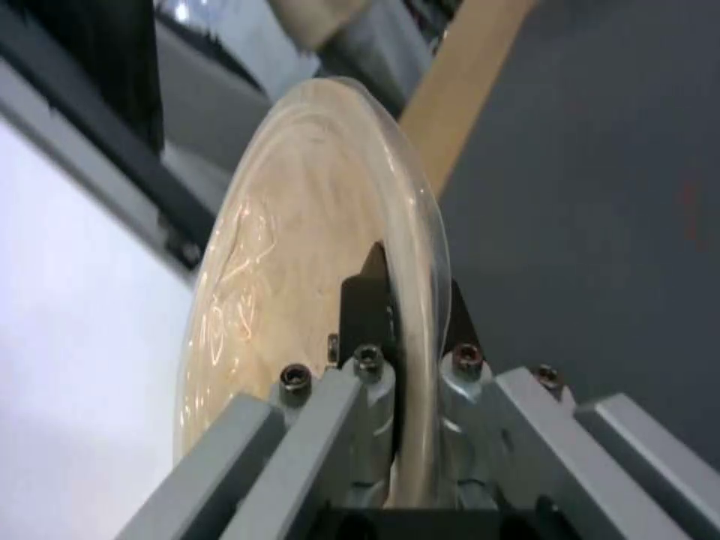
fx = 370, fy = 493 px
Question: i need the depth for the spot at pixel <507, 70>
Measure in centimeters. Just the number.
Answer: 51.0

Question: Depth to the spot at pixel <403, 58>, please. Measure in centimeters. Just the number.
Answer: 114.8

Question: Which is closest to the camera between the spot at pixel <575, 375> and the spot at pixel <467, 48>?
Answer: spot at pixel <575, 375>

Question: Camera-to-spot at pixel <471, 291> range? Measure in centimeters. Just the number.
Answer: 33.3

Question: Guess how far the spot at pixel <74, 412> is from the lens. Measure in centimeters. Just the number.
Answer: 51.9

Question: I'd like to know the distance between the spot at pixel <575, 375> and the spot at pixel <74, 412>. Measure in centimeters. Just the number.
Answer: 62.9

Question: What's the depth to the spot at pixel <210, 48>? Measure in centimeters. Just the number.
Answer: 144.2

